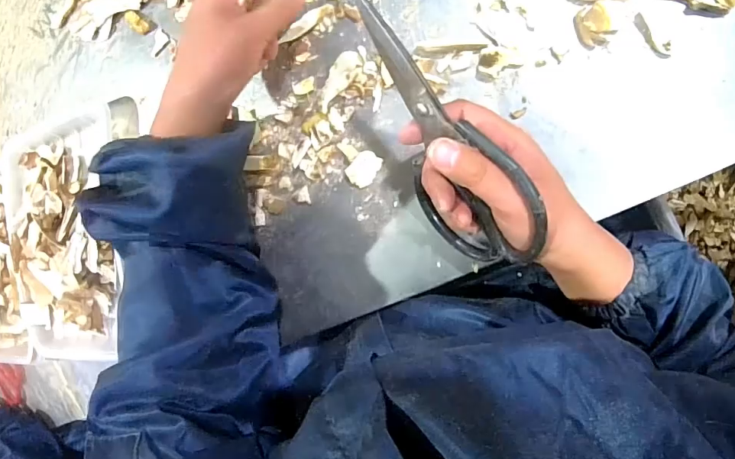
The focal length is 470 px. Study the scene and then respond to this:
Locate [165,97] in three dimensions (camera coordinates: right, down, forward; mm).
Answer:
(-130, -85, 273)

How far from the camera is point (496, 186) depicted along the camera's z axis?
0.874 feet

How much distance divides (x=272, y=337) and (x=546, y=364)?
0.661 feet

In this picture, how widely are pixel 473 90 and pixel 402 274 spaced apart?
0.508 ft

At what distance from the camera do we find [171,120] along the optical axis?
269 mm

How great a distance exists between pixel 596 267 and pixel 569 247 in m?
0.028

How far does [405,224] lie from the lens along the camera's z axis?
0.367m

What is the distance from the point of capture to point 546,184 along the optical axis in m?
0.271

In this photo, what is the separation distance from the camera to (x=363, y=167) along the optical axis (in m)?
0.362

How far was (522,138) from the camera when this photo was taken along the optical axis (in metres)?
0.281

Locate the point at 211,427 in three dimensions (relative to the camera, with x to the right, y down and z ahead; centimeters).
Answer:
(-10.7, 12.9, 28.3)

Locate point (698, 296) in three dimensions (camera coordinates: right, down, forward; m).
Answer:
(0.251, 0.048, 0.290)

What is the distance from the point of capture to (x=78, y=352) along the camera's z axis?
1.538 feet

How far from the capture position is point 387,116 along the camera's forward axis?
360 mm

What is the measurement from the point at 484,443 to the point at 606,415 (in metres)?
0.057

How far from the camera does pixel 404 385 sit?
0.217 meters
